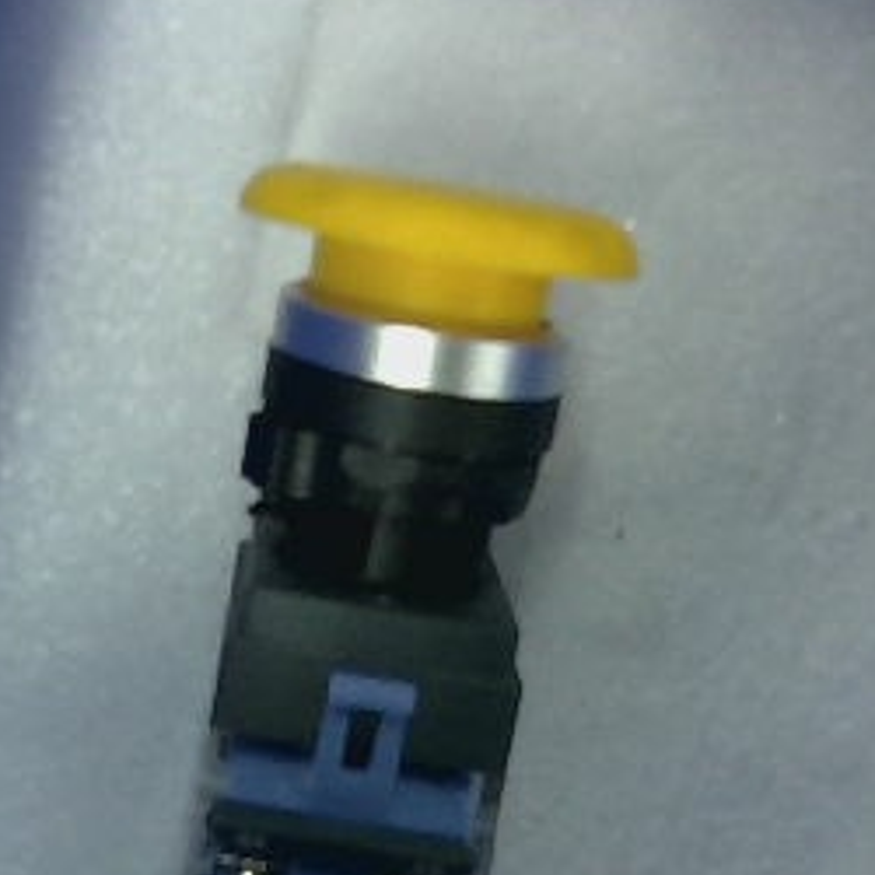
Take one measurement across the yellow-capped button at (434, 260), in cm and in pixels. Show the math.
Real size ≈ 1.3 cm
Edges: (423, 323), (448, 185)
Size in the image = √((448 - 423)² + (323 - 185)²) = 140 px
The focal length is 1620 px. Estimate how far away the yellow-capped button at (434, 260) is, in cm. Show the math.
Distance = focal length · real size / size in the image = 1620 · 1.3 / 140 = 15.0 cm
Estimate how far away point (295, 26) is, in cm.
18.0
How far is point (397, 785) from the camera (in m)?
0.159
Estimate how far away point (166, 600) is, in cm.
19.0
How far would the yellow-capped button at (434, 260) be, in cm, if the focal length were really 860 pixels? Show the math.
Distance = focal length · real size / size in the image = 860 · 1.3 / 140 = 8.0 cm
